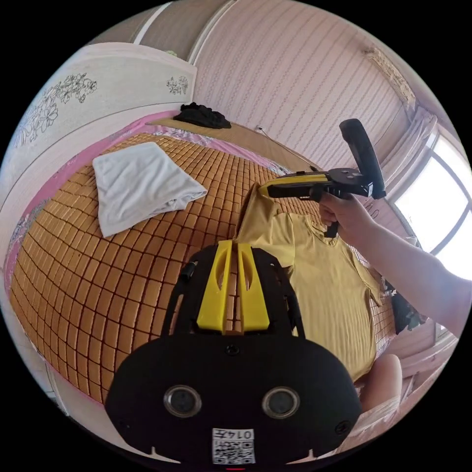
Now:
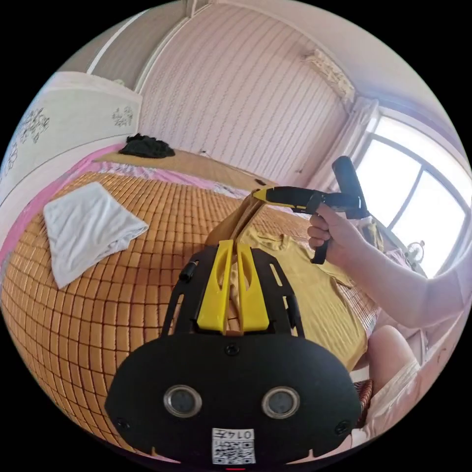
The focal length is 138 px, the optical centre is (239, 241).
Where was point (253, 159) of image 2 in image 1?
[310, 145]
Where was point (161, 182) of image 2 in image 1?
[218, 151]
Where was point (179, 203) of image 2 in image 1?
[237, 174]
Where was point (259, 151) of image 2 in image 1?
[317, 138]
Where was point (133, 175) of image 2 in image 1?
[190, 140]
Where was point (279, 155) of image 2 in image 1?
[337, 147]
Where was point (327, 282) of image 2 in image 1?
[362, 291]
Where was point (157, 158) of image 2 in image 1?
[213, 128]
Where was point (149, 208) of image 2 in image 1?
[208, 174]
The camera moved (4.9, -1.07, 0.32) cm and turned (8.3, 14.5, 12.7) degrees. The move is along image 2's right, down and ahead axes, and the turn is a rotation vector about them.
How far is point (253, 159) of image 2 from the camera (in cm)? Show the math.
Same point in image 1: (310, 145)
Lens distortion: too large to triangulate
Estimated depth ≈ 155.2 cm
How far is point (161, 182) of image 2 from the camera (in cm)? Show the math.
Same point in image 1: (218, 151)
Lens distortion: too large to triangulate
Estimated depth ≈ 51.9 cm
